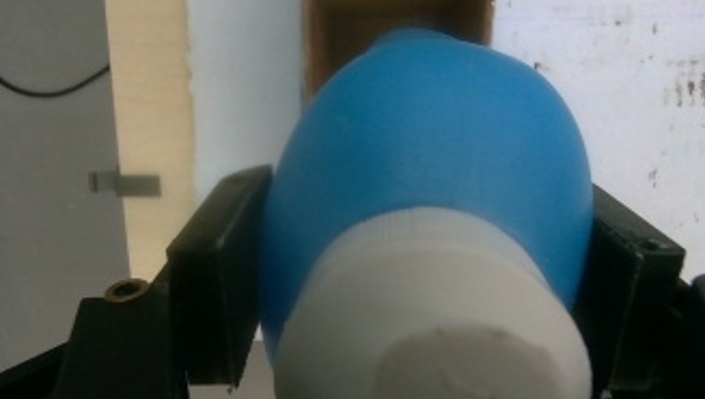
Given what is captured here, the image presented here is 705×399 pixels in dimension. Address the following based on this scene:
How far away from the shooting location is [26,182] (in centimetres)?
109.4

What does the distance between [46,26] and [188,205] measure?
0.854 metres

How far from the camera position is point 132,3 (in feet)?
1.360

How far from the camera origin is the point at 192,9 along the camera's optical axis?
0.404 metres

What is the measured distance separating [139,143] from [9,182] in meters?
0.887

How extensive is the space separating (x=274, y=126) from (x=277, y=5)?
104 millimetres

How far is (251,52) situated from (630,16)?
326mm

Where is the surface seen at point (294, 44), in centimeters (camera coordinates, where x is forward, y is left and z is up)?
(40.5, 5.1, 13.6)

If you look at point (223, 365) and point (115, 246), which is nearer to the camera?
point (223, 365)

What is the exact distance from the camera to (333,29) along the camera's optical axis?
344 millimetres

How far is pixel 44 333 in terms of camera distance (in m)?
1.179

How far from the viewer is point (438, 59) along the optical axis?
85 millimetres

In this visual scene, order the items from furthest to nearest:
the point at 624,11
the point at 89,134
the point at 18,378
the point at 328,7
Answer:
the point at 89,134
the point at 624,11
the point at 328,7
the point at 18,378

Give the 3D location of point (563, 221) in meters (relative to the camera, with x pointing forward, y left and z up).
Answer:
(0.083, -0.038, -0.004)

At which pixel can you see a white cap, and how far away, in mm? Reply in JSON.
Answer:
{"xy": [434, 339], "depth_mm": 51}

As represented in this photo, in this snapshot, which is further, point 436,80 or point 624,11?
point 624,11

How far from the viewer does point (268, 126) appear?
1.382 ft

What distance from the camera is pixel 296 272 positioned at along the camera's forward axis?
0.082 meters
